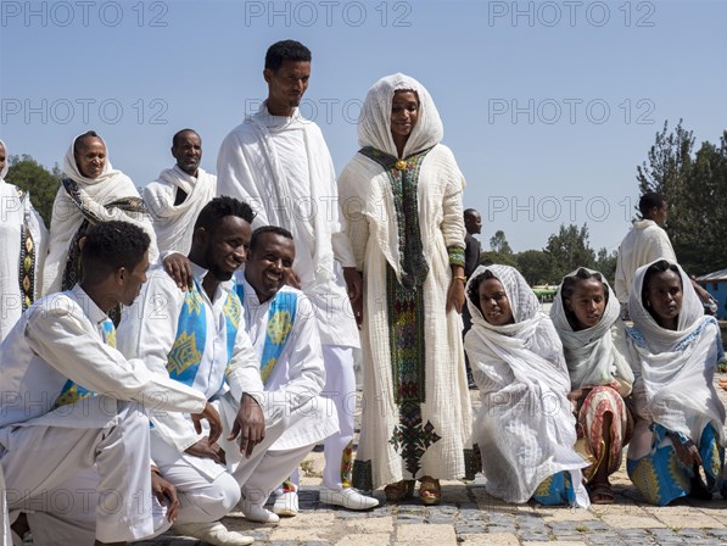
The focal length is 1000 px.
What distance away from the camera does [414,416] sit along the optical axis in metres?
5.67

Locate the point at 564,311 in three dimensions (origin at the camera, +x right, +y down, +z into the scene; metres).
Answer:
(1.21, 0.23, 6.04)

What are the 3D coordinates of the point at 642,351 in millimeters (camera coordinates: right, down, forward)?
(1644, 463, 5897)

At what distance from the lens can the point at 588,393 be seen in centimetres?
580

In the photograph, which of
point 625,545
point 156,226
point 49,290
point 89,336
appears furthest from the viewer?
point 156,226

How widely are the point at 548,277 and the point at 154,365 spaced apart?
51081 mm

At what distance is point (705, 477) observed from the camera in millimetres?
5741

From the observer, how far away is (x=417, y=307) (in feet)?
18.7

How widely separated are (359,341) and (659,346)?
70.2 inches

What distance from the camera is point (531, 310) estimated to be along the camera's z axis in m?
5.87

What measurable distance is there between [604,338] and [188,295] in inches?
102

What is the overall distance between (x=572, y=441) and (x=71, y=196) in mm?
4022

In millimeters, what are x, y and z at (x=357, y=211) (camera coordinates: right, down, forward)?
(-35, -357, 5801)

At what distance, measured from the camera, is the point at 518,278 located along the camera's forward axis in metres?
5.94

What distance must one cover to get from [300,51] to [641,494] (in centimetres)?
317

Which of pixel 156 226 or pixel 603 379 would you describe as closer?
pixel 603 379

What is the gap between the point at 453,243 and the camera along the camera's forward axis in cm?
577

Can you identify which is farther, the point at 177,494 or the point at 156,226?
the point at 156,226

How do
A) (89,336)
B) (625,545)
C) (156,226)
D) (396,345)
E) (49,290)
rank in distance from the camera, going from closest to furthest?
(89,336) → (625,545) → (396,345) → (49,290) → (156,226)

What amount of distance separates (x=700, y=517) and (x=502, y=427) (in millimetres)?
1142

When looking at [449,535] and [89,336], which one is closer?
[89,336]

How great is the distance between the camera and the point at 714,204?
44209 mm

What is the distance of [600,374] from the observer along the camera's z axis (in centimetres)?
580
